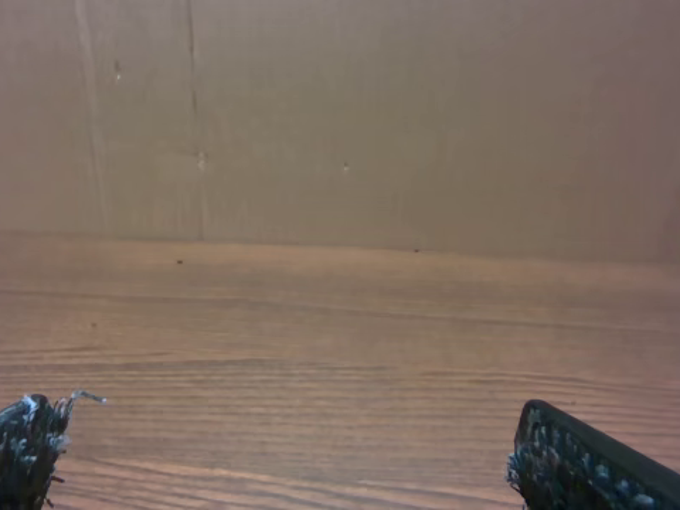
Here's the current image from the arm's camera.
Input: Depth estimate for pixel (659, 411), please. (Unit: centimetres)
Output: Pixel (659, 411) has a depth from the camera of 38.4 cm.
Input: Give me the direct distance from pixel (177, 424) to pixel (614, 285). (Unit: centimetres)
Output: The actual distance between pixel (177, 424) and pixel (614, 285) is close to 51.5 cm.
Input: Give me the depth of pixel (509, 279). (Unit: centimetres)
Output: The range from the camera to pixel (509, 279) is 57.8 cm.
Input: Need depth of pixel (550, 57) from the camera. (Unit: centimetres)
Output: Seen from the camera, pixel (550, 57) lies at a depth of 54.9 cm.
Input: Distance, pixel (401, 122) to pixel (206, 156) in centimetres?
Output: Straight-line distance, pixel (401, 122) to pixel (206, 156): 25.6 cm.
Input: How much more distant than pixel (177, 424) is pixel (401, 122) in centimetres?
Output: Pixel (401, 122) sits deeper in the scene than pixel (177, 424), by 24.6 cm.
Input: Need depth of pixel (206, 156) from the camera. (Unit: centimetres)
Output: The range from the camera to pixel (206, 156) is 59.5 cm.
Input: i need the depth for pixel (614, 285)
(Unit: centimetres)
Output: The distance from the camera to pixel (614, 285) comes out to 57.7 cm.
